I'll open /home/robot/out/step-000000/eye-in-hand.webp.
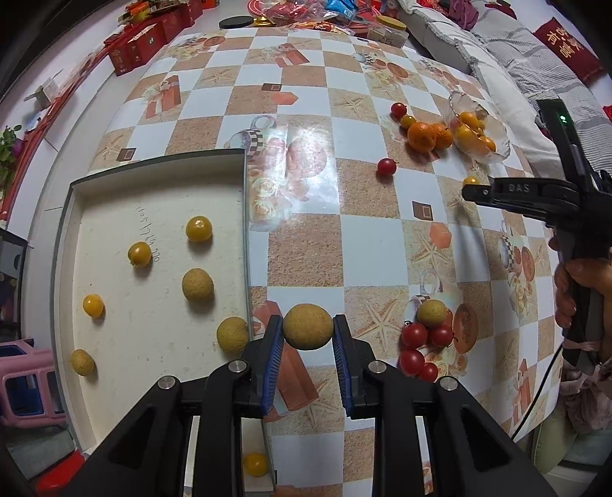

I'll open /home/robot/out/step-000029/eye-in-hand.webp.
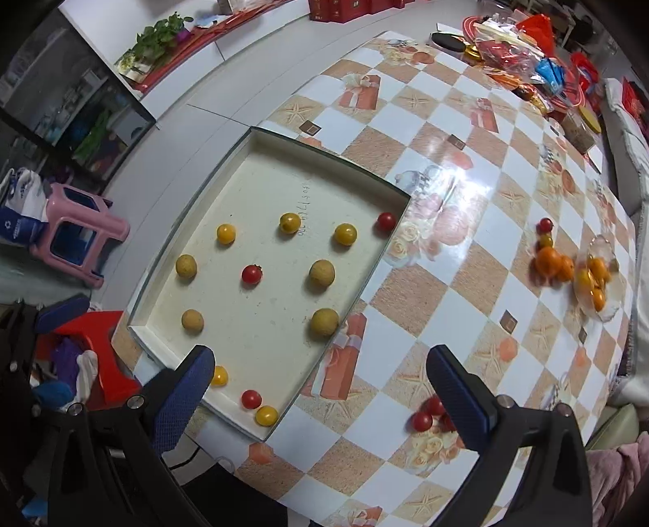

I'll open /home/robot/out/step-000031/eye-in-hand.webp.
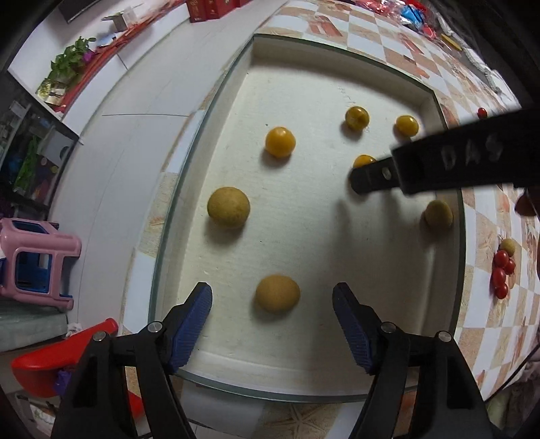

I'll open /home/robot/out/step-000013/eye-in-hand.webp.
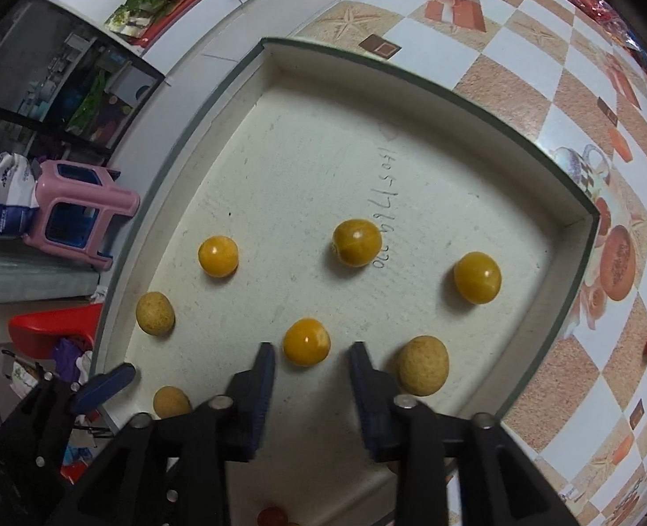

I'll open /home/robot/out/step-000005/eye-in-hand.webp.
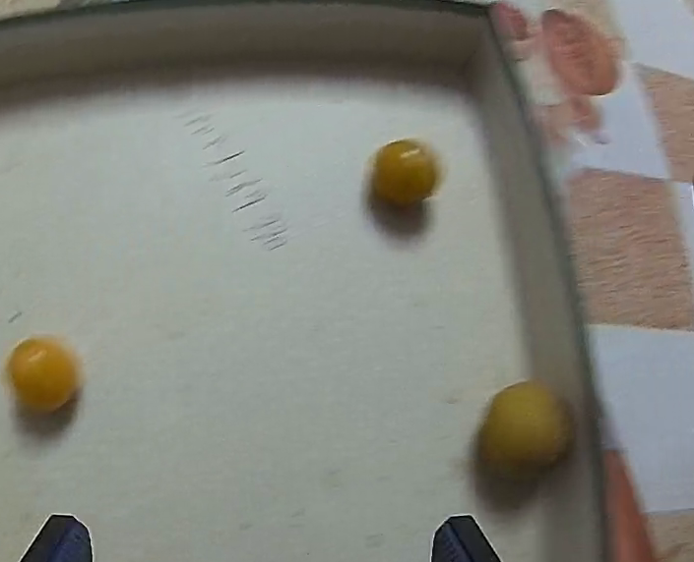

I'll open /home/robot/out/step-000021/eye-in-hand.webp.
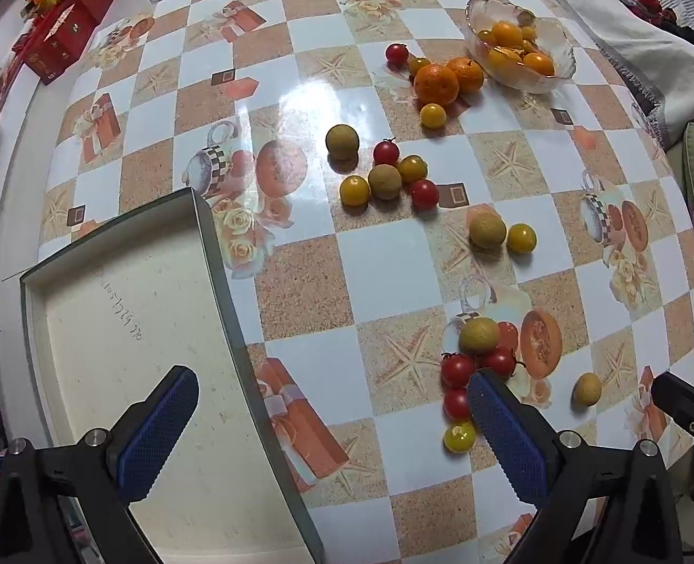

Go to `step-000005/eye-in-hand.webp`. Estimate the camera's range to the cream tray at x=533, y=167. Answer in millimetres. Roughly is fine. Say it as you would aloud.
One hundred ninety-three millimetres
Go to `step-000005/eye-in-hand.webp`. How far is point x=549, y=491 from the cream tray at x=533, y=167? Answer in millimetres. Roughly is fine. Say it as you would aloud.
One hundred four millimetres
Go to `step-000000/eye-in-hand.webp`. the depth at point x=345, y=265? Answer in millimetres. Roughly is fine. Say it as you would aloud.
Two hundred four millimetres
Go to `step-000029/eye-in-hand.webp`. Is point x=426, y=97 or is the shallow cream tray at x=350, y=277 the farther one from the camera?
Point x=426, y=97
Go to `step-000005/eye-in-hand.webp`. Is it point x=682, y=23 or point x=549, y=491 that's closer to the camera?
Point x=549, y=491
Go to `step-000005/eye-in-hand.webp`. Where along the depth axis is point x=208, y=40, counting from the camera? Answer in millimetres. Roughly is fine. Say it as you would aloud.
Two hundred eleven millimetres
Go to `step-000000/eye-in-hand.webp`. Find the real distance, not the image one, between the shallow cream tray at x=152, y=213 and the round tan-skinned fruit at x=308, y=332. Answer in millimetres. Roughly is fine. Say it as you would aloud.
One hundred eighty-three millimetres
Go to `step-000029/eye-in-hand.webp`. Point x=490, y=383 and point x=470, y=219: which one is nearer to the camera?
Point x=490, y=383
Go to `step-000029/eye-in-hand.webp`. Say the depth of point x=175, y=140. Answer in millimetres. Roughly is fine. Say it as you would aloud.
One thousand forty-seven millimetres
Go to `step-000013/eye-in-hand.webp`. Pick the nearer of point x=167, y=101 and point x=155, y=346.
Point x=155, y=346
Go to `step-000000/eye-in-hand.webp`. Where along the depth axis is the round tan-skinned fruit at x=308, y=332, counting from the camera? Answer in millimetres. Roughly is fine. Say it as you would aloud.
One hundred seven millimetres
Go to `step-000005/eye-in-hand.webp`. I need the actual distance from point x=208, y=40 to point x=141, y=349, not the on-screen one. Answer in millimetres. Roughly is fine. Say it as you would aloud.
One hundred eighteen millimetres
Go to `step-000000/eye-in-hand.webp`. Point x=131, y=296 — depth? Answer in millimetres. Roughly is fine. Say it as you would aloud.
One hundred sixty-five millimetres
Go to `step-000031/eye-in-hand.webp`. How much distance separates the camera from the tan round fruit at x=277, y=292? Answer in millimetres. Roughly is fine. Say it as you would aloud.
One hundred fourteen millimetres
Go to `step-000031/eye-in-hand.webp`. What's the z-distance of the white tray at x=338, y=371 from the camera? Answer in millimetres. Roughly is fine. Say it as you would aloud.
One hundred twenty-four millimetres
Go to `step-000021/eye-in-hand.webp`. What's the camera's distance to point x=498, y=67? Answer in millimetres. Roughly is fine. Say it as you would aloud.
Two hundred twenty-five millimetres
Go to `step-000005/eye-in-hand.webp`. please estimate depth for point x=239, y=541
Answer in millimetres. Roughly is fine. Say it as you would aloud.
One hundred sixty millimetres
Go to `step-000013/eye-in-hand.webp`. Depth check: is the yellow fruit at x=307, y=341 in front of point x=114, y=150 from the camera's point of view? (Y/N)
Y
